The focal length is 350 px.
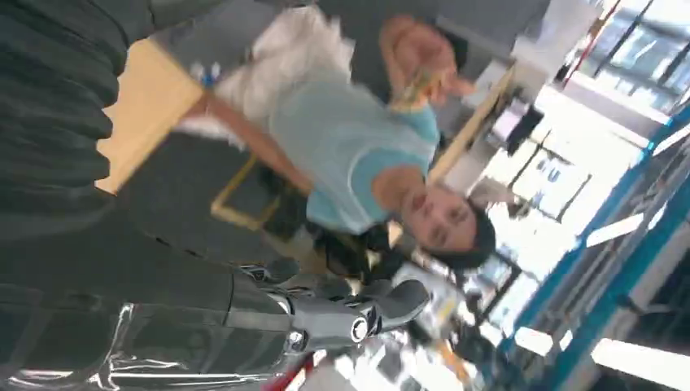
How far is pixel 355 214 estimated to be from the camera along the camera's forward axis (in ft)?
3.169

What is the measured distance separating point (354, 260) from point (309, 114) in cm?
131.4

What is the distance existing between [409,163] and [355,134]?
160 millimetres

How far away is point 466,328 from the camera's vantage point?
1991mm

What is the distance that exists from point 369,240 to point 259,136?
1.307 m

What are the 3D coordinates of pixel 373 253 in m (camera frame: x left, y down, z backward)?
(-0.166, 0.336, -2.130)

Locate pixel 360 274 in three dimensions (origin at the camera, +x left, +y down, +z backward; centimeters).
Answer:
(-8.6, 45.1, -209.3)

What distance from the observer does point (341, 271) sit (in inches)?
85.62

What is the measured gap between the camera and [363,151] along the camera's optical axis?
36.16 inches

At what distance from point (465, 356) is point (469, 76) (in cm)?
251.8

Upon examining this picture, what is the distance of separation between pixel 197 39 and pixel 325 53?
499 millimetres

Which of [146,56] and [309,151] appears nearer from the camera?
[146,56]

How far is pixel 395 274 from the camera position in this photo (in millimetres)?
2021

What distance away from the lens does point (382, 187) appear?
91.0 cm

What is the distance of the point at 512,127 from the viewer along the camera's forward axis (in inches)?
121.41

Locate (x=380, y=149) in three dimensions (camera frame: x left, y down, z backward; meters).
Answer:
(-0.090, -0.125, -0.910)

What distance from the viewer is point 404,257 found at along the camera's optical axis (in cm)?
207.2

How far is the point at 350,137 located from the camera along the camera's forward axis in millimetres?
929

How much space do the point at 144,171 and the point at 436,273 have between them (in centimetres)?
162.0
